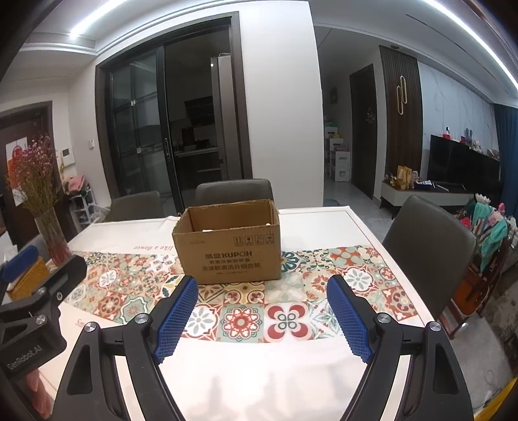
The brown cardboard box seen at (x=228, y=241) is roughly 22.9 cm across.
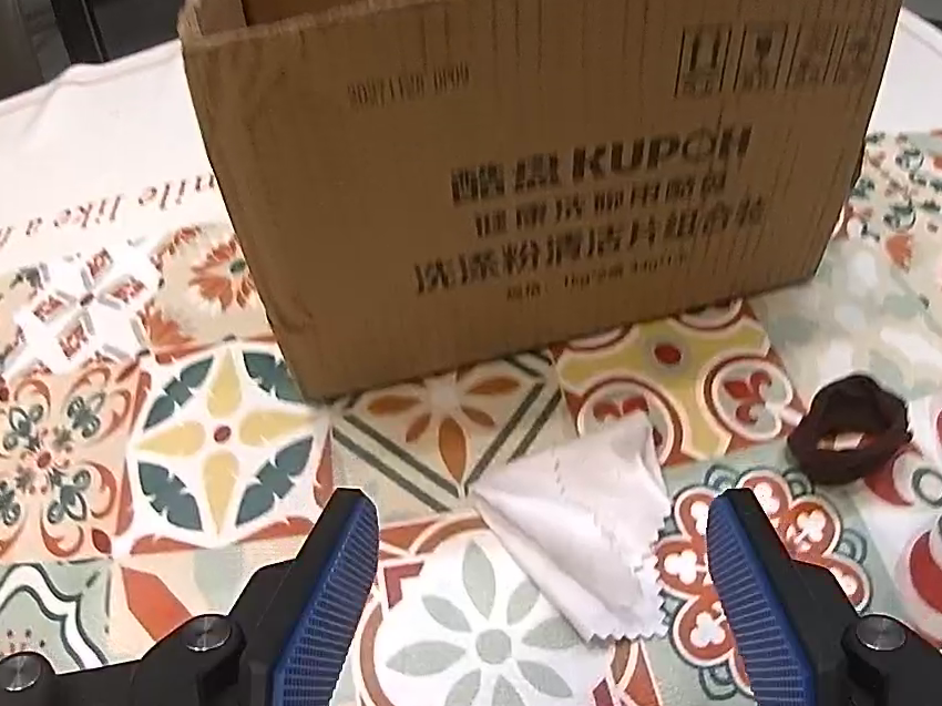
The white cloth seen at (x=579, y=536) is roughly 5.0 cm across.
